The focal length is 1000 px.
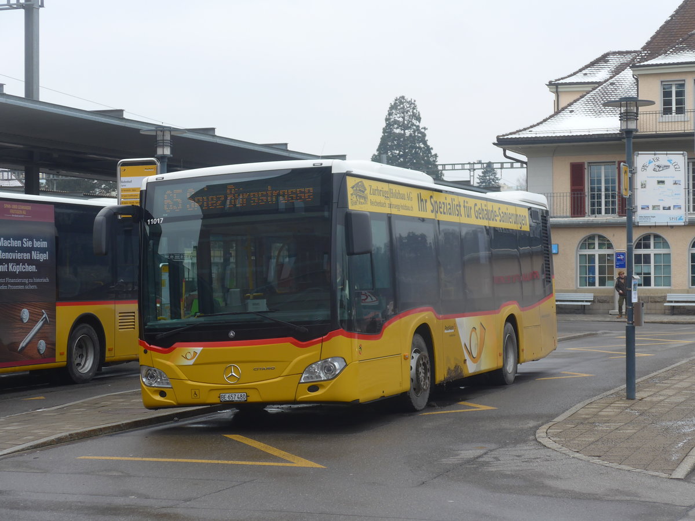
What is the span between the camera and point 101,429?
11.1 meters

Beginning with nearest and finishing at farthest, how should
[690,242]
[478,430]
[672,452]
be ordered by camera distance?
[672,452] < [478,430] < [690,242]

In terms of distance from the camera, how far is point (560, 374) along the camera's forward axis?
57.6 ft

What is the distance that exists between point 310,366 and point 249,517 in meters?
3.68

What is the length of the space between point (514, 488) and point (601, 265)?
3814 centimetres

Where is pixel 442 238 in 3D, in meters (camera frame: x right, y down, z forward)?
(1.27, -0.29, 13.39)

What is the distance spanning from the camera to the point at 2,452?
9.79 m

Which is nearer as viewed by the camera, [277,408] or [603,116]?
[277,408]

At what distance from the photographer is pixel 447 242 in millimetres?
13555

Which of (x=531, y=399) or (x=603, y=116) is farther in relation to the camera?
(x=603, y=116)

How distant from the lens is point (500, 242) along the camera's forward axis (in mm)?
15789

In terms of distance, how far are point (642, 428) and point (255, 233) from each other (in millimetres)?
4556

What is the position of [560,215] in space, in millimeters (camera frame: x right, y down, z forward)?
(9624, -2030, 45375)

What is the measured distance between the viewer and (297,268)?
10.5 meters

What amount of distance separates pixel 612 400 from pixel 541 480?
509 centimetres

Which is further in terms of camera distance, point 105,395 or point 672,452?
point 105,395

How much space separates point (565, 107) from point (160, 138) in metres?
33.6

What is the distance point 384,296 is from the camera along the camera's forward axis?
37.3 feet

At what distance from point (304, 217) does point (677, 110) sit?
3698 cm

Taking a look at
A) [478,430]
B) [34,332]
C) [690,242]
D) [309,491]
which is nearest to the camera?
[309,491]

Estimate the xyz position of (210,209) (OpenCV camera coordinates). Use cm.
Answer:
(-150, -56, 1097)

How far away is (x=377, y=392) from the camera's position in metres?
11.0

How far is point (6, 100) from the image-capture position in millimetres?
18984
